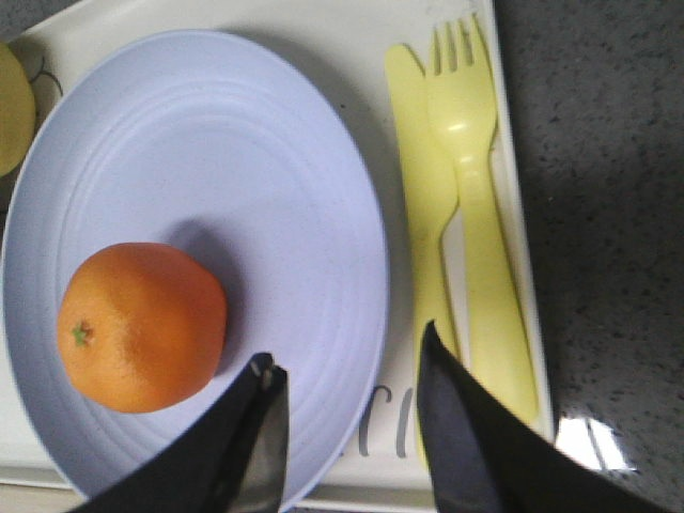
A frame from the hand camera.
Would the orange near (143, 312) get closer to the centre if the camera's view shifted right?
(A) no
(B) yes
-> A
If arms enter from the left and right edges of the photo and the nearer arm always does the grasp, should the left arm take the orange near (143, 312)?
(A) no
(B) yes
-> B
